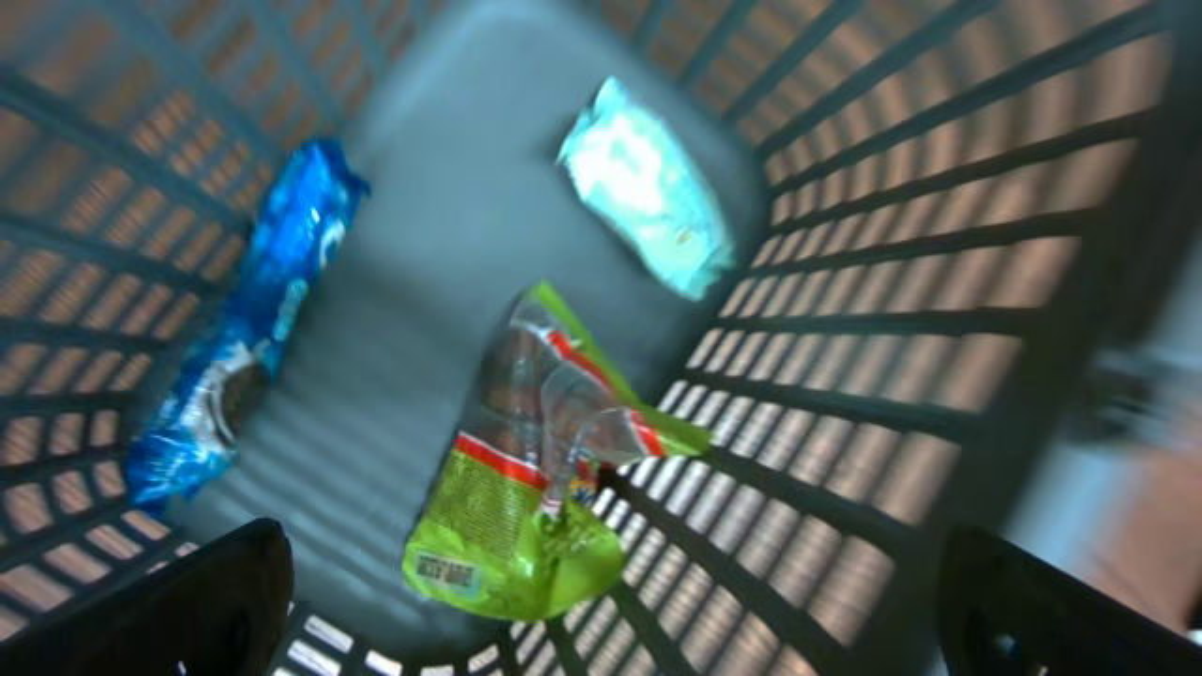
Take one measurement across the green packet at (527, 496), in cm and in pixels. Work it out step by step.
Actual span: about 14.9 cm
Edges: (454, 605), (615, 369)
Apparent span = sqrt((615 - 454)^2 + (605 - 369)^2) = 286 px
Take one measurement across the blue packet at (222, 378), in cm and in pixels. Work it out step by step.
Actual span: about 19.4 cm
Edges: (152, 510), (342, 156)
Apparent span = sqrt((342 - 152)^2 + (510 - 156)^2) = 402 px
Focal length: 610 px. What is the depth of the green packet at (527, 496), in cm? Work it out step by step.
Depth = focal length * actual span / apparent span = 610 * 14.9 / 286 = 31.8 cm
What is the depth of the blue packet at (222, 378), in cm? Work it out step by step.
Depth = focal length * actual span / apparent span = 610 * 19.4 / 402 = 29.4 cm
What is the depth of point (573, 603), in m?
0.289
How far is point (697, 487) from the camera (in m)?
0.275
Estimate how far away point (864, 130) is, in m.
0.303
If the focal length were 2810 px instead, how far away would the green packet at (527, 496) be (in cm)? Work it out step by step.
Depth = focal length * actual span / apparent span = 2810 * 14.9 / 286 = 146.4 cm
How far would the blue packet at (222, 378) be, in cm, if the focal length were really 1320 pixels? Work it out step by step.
Depth = focal length * actual span / apparent span = 1320 * 19.4 / 402 = 63.7 cm
